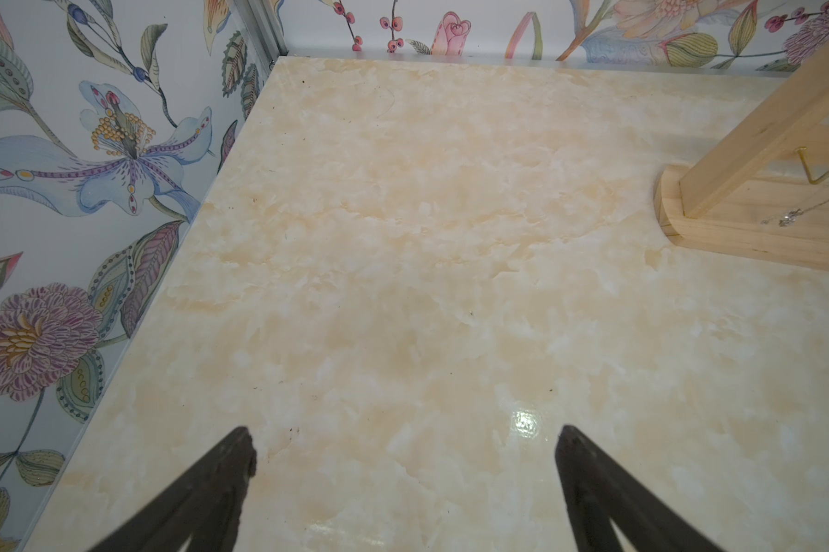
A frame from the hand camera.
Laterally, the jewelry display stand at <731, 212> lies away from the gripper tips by 11.9 inches right.
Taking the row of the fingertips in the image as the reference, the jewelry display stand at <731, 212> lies above it.
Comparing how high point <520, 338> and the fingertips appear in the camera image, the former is higher.
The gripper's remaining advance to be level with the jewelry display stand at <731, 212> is 8.5 inches.
